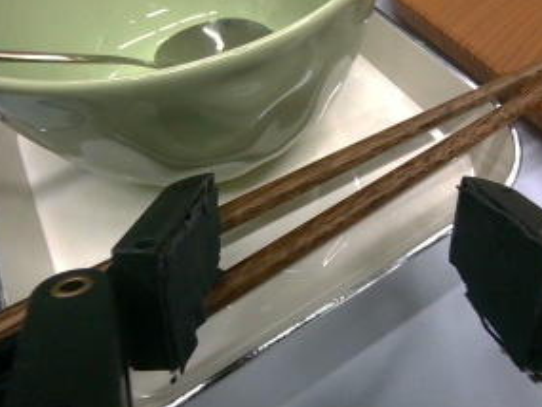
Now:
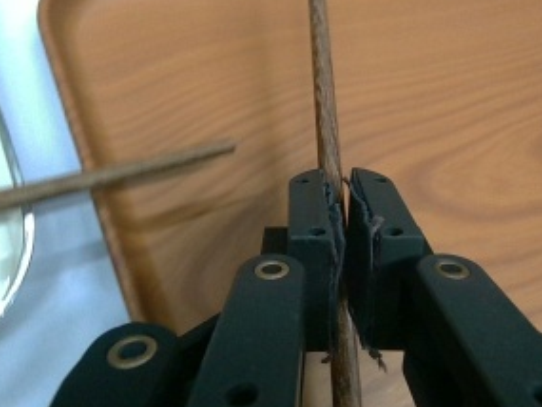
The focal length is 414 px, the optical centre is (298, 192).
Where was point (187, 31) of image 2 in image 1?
out of view
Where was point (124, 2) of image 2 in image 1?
out of view
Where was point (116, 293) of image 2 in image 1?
out of view
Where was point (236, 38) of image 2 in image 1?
out of view
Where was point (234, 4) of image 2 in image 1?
out of view
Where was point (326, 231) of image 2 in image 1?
on the gripper
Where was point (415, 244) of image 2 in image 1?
on the gripper
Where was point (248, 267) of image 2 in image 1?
on the gripper
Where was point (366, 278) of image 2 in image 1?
on the gripper
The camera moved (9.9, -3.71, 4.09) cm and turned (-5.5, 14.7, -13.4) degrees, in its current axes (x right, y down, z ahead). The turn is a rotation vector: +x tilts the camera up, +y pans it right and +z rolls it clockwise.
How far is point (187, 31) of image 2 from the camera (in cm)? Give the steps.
In image 1: out of view, so can't triangulate
Depth by eye: about 15.2 cm
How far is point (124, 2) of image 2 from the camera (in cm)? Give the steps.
In image 1: out of view, so can't triangulate
Depth by eye: about 14.9 cm
